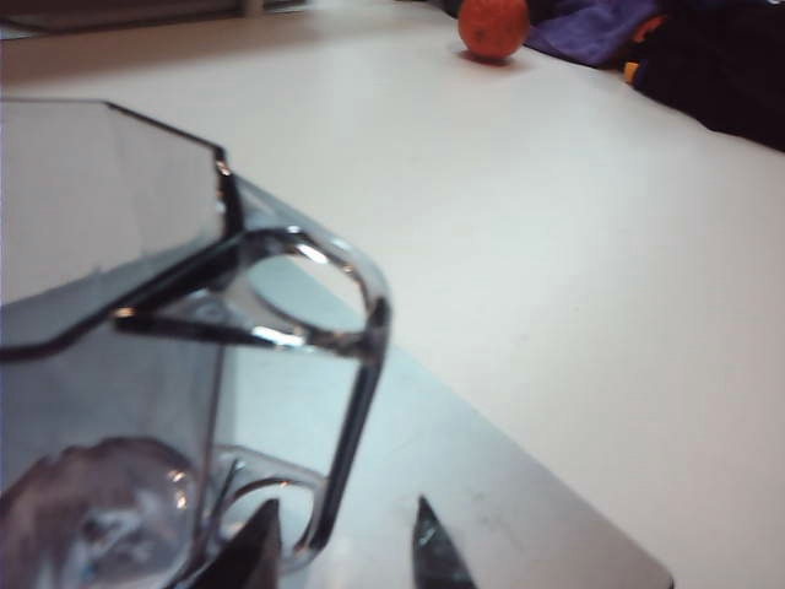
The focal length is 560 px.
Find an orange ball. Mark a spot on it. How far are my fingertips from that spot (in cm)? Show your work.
Where the fingertips would meet: pixel (348, 519), depth ≈ 9.5 cm
Orange ball: pixel (492, 23), depth ≈ 58.5 cm
Forward = object depth - fingertip depth = 58.5 - 9.5 = 49.0 cm
Right of the fingertips ≈ 10.3 cm
Down from the fingertips ≈ -32.2 cm
Total distance = sqrt(forward^2 + right^2 + down^2) = sqrt(49.0^2 + 10.3^2 + (-32.2)^2) = 59.5 cm
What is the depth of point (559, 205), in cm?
38.3
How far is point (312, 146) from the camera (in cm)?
39.8
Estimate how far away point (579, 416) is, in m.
0.236
